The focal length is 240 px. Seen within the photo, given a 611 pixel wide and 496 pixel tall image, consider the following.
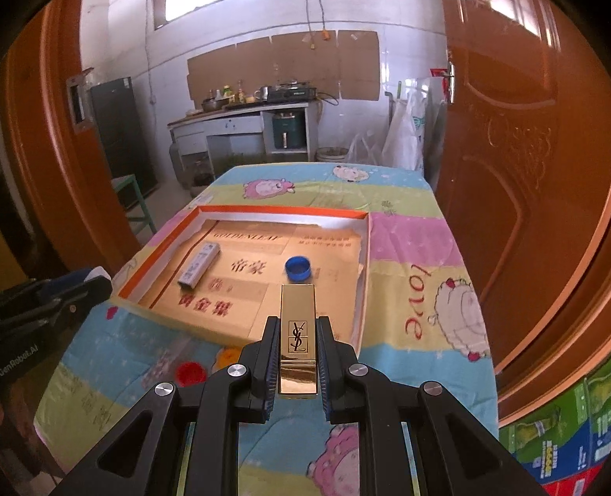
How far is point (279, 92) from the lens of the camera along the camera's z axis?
1409 mm

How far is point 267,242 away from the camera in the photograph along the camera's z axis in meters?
0.35

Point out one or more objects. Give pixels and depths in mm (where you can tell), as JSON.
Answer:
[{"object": "open wooden door", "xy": [531, 181]}, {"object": "gold lipstick case", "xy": [299, 330], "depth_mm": 107}]

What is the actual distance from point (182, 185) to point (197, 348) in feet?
8.13

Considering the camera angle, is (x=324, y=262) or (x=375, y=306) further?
(x=324, y=262)

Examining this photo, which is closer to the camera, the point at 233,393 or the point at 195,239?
the point at 233,393

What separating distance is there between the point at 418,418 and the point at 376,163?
1.43 metres

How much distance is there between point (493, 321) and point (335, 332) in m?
0.56

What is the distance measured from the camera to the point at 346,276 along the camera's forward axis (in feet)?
0.93

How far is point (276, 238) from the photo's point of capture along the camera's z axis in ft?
1.17

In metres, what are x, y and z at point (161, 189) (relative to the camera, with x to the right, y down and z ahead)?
(-1.694, -0.719, 2.443)

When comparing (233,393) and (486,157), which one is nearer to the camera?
(233,393)

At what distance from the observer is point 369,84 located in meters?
1.62

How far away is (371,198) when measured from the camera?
1.488 feet

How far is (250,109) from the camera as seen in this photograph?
1464mm

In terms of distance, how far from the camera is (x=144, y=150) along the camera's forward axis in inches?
86.00

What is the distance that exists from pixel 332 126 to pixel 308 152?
435 mm

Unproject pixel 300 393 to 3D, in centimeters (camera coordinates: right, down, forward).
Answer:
(-0.2, 6.3, 9.1)
